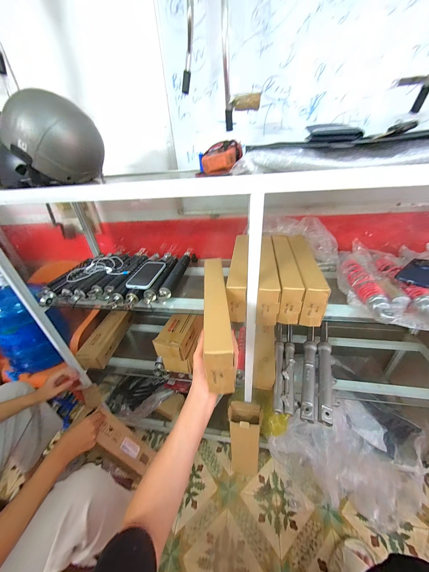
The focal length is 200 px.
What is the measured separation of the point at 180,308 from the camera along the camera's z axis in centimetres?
69.4

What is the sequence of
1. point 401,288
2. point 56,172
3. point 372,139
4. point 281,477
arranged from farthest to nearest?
point 281,477 > point 401,288 > point 56,172 > point 372,139

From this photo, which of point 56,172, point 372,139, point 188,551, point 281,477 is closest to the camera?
point 372,139

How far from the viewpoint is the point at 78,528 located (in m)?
0.442

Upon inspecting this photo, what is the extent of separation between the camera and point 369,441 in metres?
0.818

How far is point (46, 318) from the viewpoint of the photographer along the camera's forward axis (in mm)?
720

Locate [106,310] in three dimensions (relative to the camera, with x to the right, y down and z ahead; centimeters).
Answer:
(-55.1, 12.7, 103.7)

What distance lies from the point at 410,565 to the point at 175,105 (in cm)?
136.1

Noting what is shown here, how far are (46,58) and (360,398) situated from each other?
1.652m

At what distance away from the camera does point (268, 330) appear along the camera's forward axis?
880 mm

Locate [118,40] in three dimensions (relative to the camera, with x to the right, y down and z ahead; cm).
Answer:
(-30.1, -77.0, 63.8)

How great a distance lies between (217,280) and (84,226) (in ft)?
2.361

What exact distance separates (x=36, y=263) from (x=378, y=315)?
1.411 meters

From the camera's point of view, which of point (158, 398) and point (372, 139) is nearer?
point (372, 139)

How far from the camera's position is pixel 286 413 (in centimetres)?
66.6

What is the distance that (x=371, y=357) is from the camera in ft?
3.313

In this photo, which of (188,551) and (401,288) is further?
(188,551)

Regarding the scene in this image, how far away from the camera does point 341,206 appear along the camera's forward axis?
2.502ft

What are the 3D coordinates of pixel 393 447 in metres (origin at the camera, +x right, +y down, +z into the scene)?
(0.683, 0.617, 0.775)

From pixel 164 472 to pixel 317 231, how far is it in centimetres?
79.5

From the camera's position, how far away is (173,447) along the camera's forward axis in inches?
14.90

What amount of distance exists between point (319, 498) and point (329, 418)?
54.7 centimetres

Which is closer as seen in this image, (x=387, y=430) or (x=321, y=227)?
(x=321, y=227)
